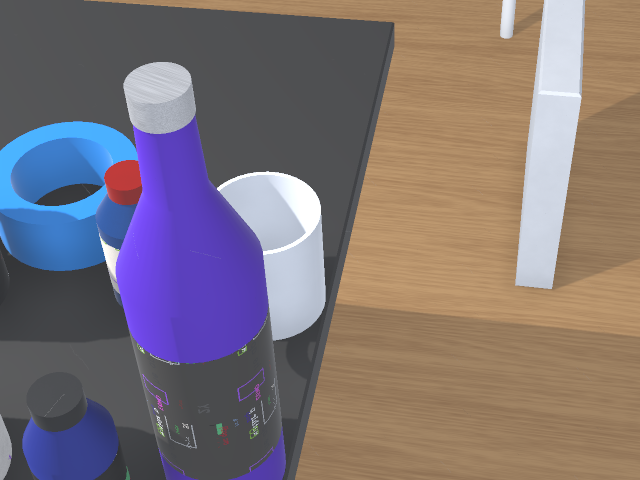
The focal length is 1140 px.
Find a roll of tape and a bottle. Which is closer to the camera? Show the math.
Roll of tape: at (47, 172), depth ≈ 89.1 cm
Bottle: at (70, 433), depth ≈ 61.0 cm
Comparison: 61.0 < 89.1
Closer to the camera: bottle
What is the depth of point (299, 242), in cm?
73.2
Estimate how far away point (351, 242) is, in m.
2.075
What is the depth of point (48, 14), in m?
1.078
